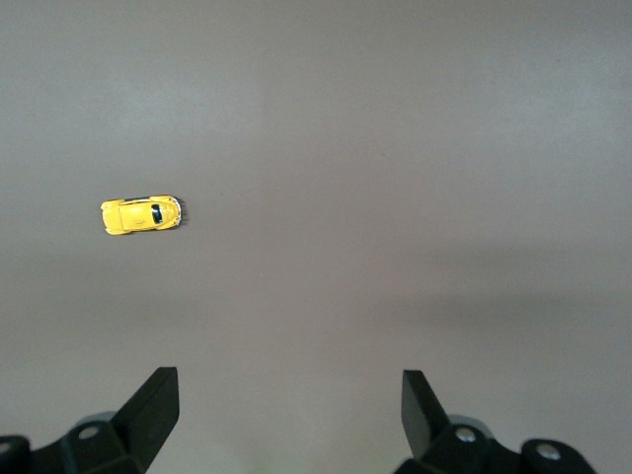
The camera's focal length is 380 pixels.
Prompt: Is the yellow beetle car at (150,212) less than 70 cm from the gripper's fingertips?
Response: Yes.

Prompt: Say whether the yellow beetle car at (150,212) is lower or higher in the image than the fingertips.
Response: Higher.

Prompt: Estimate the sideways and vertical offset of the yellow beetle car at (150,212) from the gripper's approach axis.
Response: Left: 20.6 cm, up: 5.4 cm.

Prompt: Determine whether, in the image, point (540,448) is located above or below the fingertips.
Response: Below.

